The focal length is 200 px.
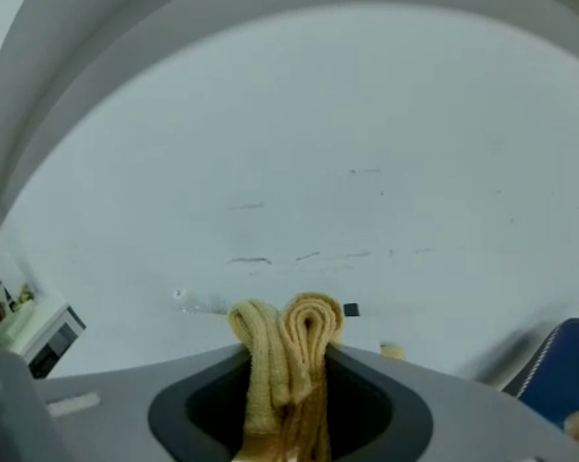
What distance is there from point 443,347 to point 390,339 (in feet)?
0.533

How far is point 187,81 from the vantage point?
23.4 centimetres

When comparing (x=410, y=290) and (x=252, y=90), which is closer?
(x=252, y=90)

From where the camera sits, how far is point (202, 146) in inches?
10.69

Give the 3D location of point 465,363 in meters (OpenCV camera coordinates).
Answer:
(0.512, 0.373, 0.386)

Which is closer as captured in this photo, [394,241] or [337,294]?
[394,241]

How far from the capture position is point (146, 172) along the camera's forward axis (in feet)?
1.000

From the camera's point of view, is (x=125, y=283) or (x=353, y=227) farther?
(x=125, y=283)

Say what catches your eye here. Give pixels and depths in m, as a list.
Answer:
- cloth (289, 360): 0.083 m

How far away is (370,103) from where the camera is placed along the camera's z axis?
0.700 feet

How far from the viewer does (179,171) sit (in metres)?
0.294

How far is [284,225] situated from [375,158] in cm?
15.9

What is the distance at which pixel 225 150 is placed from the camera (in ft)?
0.883

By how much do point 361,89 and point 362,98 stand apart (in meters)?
0.011

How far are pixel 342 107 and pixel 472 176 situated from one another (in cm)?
20.3

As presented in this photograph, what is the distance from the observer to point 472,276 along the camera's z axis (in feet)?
0.910

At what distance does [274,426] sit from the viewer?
2.48 inches

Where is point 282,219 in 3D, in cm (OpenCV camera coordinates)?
(-1.0, -1.8, 29.8)
